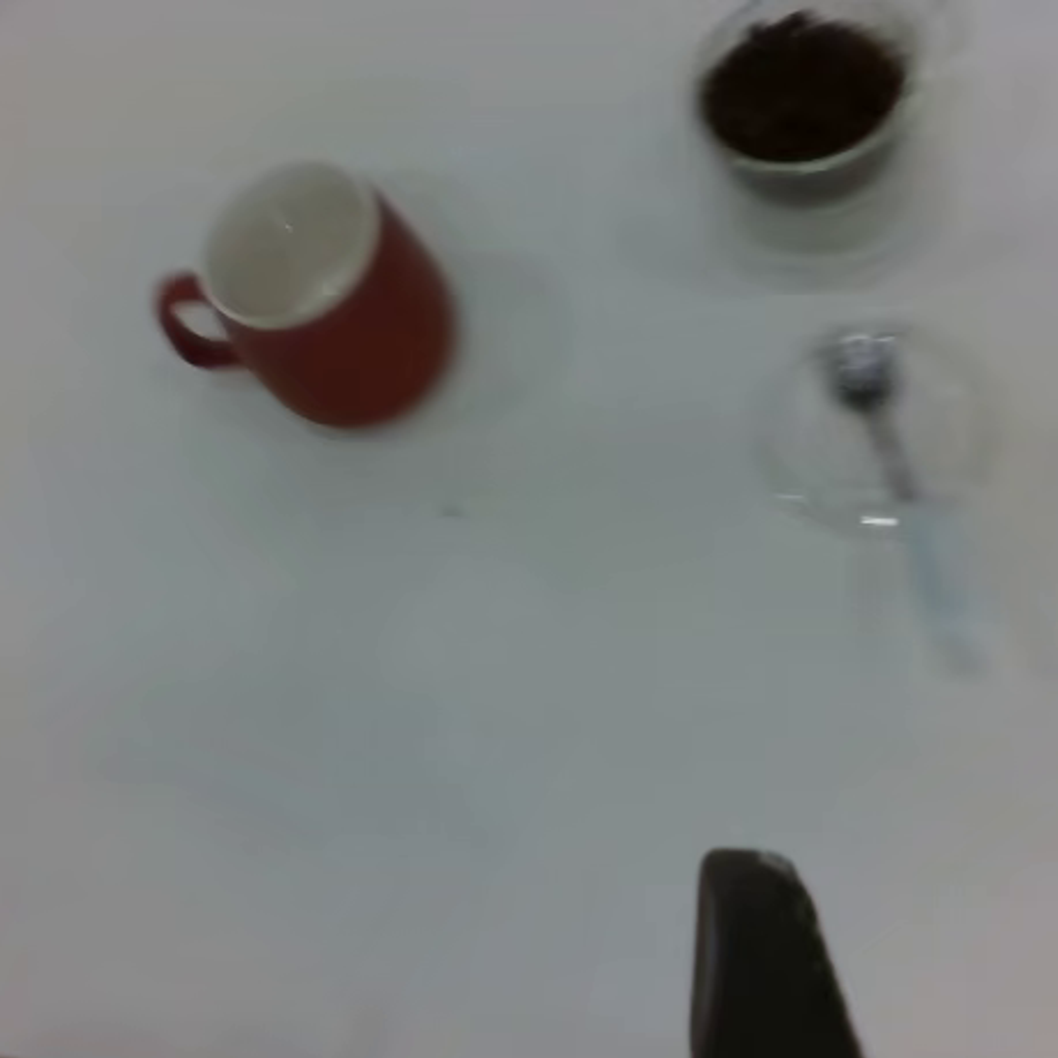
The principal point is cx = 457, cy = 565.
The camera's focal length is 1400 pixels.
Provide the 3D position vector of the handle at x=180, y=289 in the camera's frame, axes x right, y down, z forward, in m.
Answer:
(-0.120, -0.121, 0.613)
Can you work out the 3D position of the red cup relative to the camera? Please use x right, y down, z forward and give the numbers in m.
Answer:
(-0.051, -0.107, 0.537)
